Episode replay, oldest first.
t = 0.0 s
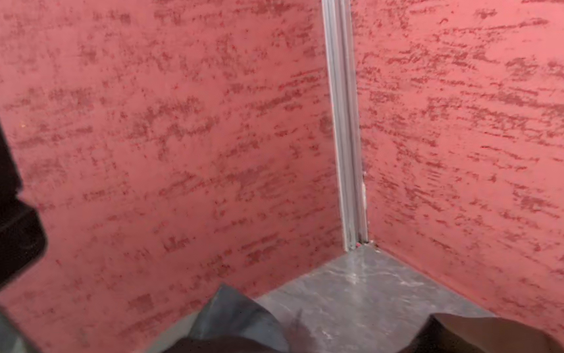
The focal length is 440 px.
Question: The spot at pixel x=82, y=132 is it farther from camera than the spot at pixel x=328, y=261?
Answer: no

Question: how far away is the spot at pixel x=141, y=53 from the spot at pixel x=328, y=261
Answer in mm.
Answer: approximately 490 mm

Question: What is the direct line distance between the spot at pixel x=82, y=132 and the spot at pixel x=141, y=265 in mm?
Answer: approximately 205 mm

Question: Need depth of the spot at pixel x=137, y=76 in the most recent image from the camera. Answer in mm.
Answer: approximately 640 mm

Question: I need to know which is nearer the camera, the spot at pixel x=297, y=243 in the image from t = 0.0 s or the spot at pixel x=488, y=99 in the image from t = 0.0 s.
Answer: the spot at pixel x=488, y=99 in the image from t = 0.0 s

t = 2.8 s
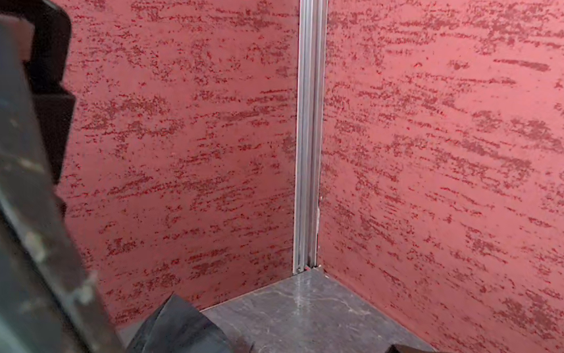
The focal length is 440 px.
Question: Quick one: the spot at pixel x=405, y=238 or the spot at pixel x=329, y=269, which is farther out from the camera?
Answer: the spot at pixel x=329, y=269

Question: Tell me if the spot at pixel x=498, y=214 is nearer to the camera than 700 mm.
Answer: yes

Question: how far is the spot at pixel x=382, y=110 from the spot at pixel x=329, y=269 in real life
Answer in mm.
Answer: approximately 320 mm

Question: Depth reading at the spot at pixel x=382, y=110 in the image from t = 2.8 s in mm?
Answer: approximately 677 mm

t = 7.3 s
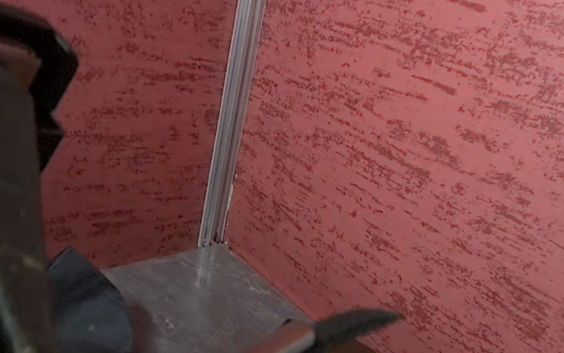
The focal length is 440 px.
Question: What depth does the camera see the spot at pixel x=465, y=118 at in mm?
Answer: approximately 523 mm

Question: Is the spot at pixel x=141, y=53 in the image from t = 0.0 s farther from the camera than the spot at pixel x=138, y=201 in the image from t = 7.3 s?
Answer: no

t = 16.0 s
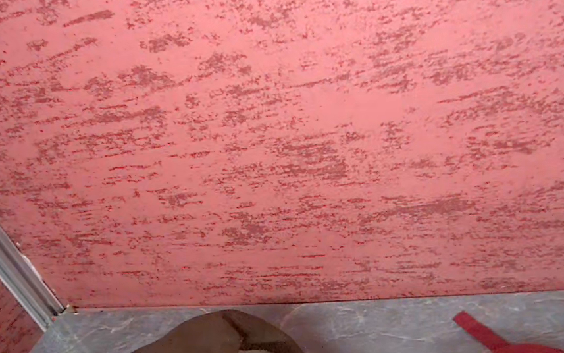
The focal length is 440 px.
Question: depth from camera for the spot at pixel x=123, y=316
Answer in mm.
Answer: approximately 695 mm

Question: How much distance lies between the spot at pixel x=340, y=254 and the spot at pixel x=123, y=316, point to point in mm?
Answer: approximately 373 mm

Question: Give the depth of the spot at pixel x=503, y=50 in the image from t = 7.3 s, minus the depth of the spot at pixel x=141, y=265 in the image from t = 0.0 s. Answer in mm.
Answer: -209 mm

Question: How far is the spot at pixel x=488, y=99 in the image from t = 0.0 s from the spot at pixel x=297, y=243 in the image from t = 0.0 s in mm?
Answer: approximately 419 mm

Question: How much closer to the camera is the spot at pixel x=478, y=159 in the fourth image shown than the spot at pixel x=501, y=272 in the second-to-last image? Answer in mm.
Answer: 66 mm

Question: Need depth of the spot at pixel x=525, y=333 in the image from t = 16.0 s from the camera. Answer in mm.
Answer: approximately 449 mm

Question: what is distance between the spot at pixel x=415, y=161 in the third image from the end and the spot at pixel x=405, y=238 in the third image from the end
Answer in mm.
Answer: approximately 116 mm

